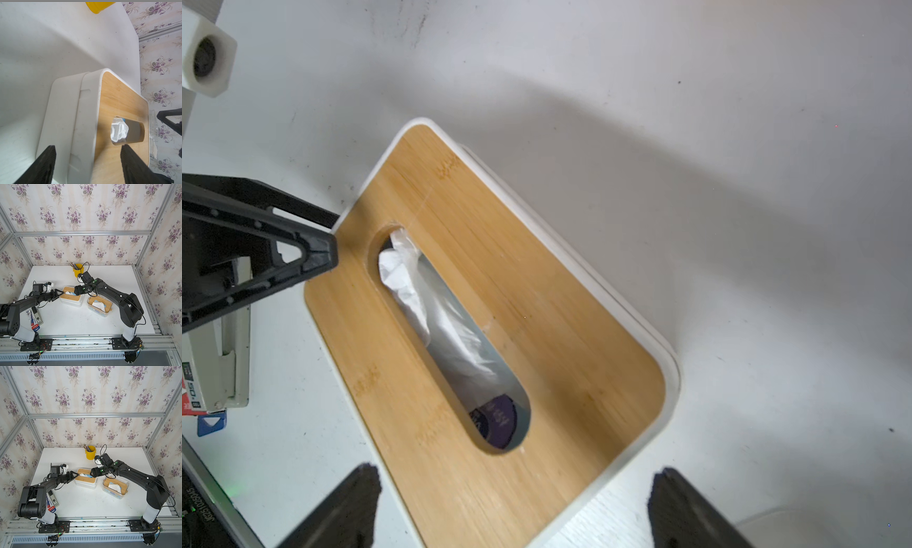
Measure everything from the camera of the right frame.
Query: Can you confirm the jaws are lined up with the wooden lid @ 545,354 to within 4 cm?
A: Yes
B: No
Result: A: Yes
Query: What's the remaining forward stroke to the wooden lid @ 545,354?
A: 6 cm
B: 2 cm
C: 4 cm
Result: A: 6 cm
